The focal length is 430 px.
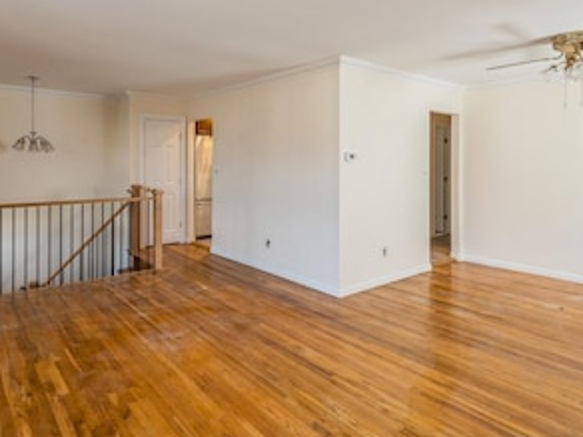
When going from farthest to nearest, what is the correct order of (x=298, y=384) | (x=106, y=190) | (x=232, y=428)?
(x=106, y=190) > (x=298, y=384) > (x=232, y=428)

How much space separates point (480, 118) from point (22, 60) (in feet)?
18.2

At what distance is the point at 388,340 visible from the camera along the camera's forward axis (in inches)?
137

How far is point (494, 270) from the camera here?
5.76 m

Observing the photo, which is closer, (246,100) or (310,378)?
(310,378)

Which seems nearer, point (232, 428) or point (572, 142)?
point (232, 428)

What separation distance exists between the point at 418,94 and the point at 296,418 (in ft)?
13.3

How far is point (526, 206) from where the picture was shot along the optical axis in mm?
5548

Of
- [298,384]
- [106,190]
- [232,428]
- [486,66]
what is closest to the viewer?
[232,428]

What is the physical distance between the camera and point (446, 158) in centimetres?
771

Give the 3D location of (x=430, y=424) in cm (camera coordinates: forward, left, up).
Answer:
(245, -71, -105)

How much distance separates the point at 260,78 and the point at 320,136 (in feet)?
4.00

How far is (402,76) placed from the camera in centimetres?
491

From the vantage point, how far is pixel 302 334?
3.53 metres

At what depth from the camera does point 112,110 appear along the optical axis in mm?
6370

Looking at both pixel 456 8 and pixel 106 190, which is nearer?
pixel 456 8

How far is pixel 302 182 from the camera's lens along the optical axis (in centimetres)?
474

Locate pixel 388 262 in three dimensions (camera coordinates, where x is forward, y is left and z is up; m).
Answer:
(5.04, -1.06, -0.44)

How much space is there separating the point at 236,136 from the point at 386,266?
8.16 ft

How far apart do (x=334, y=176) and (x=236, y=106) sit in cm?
197

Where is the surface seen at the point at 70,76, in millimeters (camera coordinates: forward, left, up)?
(4870, 2745, 1779)

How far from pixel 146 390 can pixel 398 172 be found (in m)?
3.57

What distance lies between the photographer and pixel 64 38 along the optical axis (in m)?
3.33
